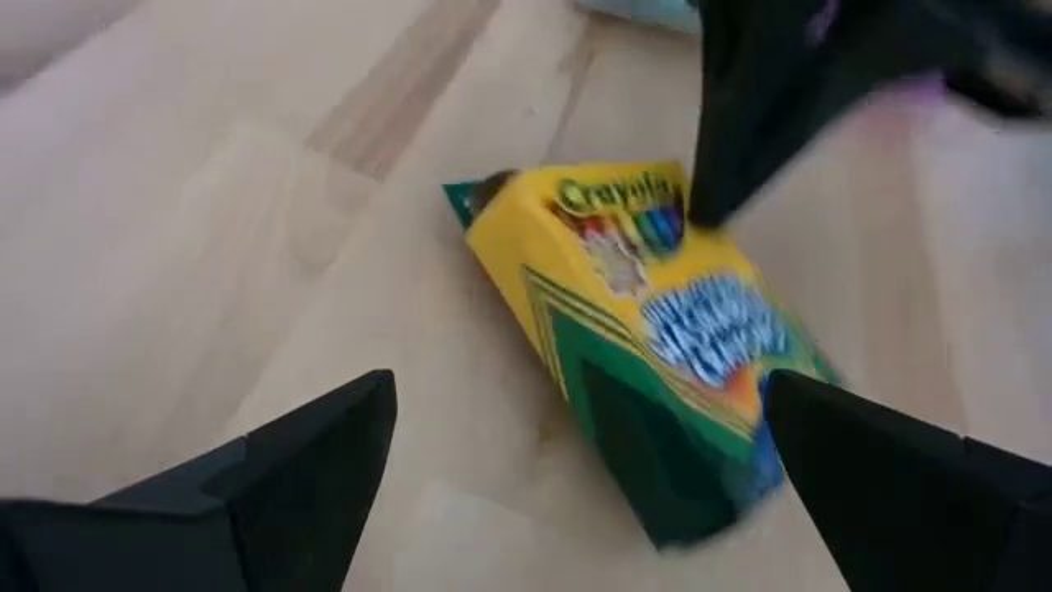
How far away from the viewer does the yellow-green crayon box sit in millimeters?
137
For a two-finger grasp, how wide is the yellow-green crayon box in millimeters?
100
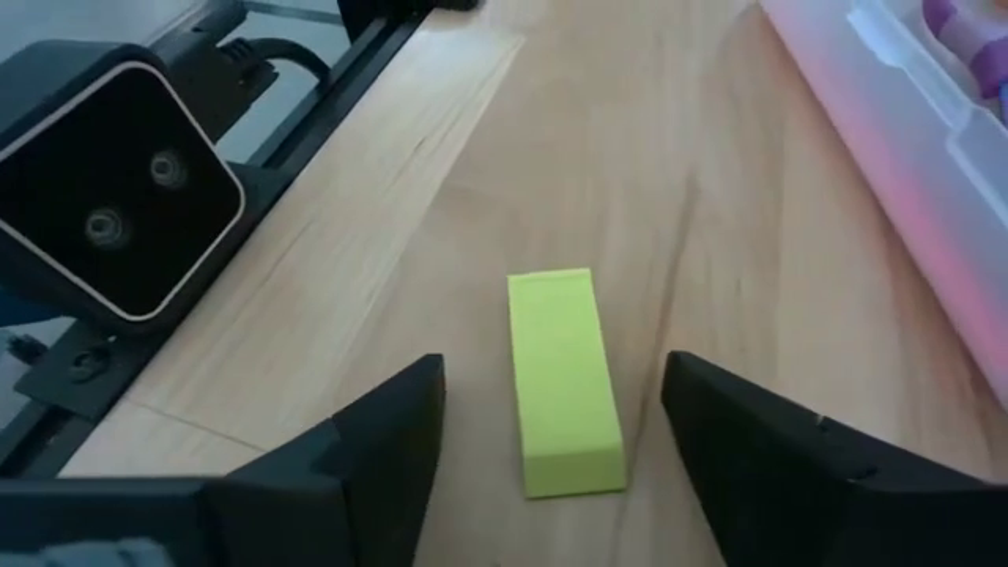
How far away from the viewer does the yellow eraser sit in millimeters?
89
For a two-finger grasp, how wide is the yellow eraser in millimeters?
17
